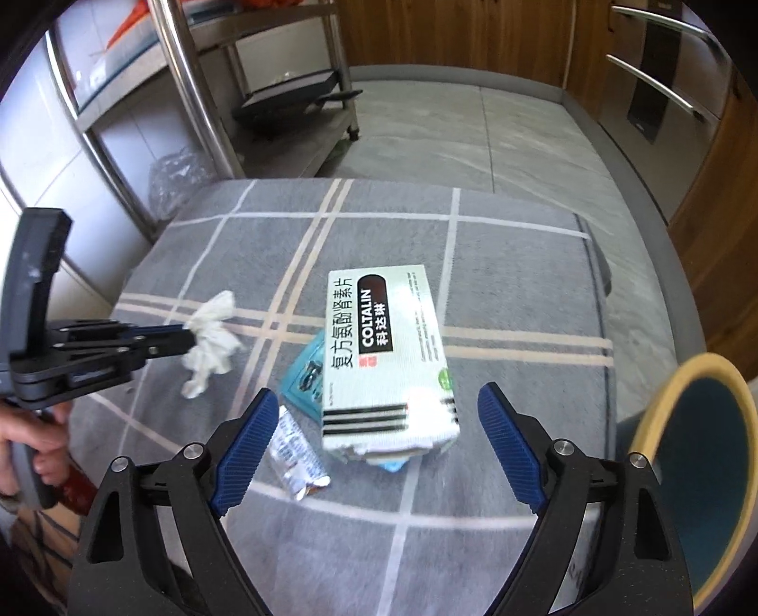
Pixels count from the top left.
the green-and-white medicine box width across - 0.069m
closer: the teal packet or the silver blister pack - the silver blister pack
the silver blister pack at [296, 450] ↔ the green-and-white medicine box at [386, 360] distance - 0.078m
